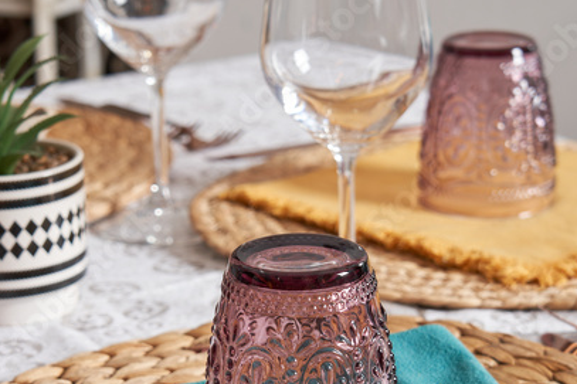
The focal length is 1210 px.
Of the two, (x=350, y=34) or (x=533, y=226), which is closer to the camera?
(x=350, y=34)

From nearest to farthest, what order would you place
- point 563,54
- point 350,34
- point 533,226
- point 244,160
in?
point 350,34, point 533,226, point 244,160, point 563,54

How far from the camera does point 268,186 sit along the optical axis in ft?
3.44

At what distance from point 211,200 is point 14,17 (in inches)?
68.2

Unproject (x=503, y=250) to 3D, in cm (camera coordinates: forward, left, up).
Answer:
(92, -16, -4)

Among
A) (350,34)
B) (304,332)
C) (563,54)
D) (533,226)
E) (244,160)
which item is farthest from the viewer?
(563,54)

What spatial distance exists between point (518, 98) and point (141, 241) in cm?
32

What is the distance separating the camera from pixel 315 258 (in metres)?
0.58

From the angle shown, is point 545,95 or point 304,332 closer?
point 304,332

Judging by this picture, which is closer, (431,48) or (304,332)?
(304,332)

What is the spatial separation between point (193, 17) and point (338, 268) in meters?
0.51

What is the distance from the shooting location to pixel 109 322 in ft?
2.75

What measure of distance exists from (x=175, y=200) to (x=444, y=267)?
285 millimetres

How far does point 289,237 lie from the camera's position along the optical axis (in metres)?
0.59

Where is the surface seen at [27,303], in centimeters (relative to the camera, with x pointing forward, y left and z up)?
(83, 18, -8)

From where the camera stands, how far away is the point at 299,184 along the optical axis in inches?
41.8

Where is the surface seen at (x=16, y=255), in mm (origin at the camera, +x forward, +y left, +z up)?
(820, 187, -43)

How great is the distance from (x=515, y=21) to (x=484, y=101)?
1634mm

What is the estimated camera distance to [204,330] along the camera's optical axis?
2.57 feet

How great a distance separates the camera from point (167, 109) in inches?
53.8

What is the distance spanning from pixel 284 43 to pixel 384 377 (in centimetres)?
31

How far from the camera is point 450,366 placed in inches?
27.4

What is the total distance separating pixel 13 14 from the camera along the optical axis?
257cm
